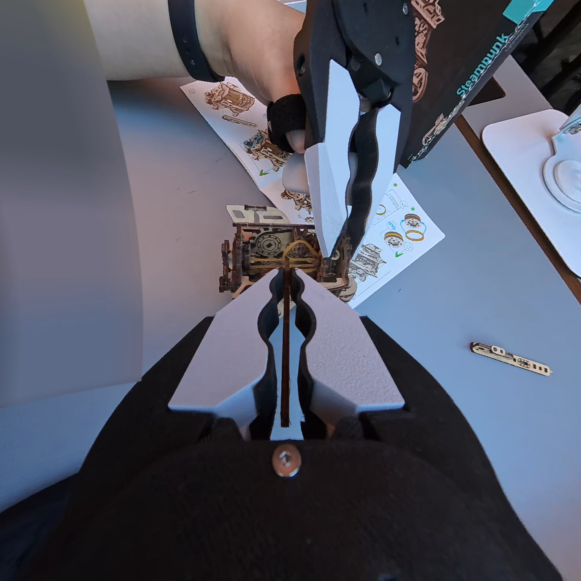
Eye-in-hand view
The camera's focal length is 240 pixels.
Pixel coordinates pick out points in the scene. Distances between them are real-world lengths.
The segment joining the spot at pixel (430, 245) and the spot at pixel (228, 376) has a length of 265 mm.
The depth offset of the spot at pixel (500, 389) relative to the spot at pixel (315, 293) is 121 mm.
Along the camera's viewing axis, the spot at pixel (408, 373) is 73 mm out.
Of the spot at pixel (477, 6) and the spot at pixel (228, 376), the one farther from the camera is the spot at pixel (477, 6).
From where the picture was taken, the spot at pixel (271, 456) is about 51 mm away.
